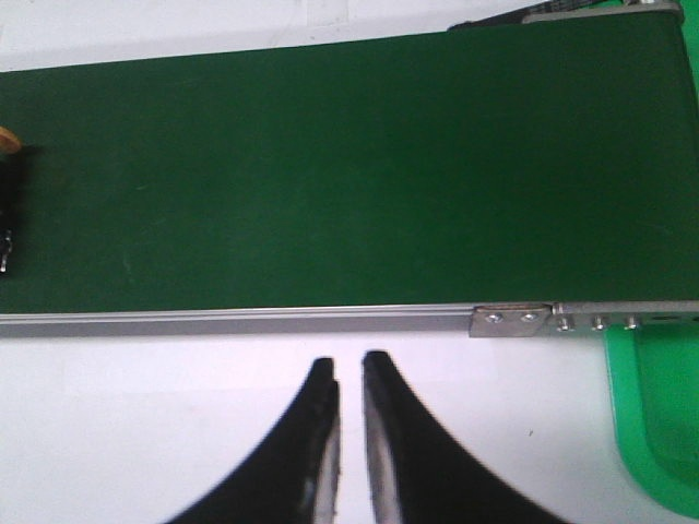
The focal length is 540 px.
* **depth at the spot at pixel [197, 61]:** 30.7 centimetres
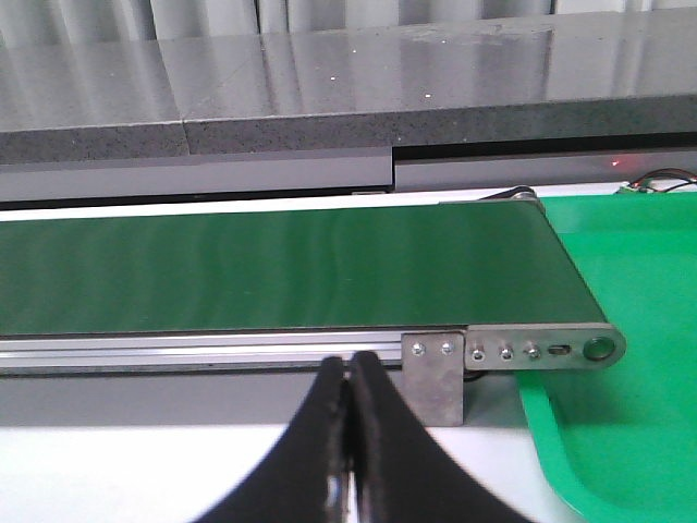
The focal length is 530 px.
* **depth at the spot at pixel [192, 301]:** 32.5 centimetres
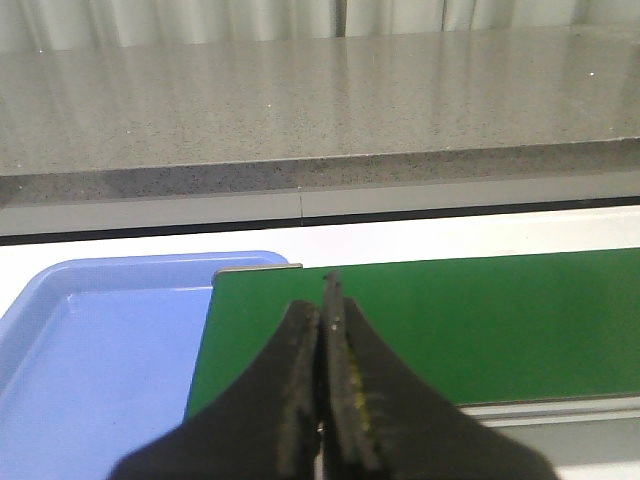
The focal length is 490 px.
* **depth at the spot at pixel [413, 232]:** 59.5 centimetres
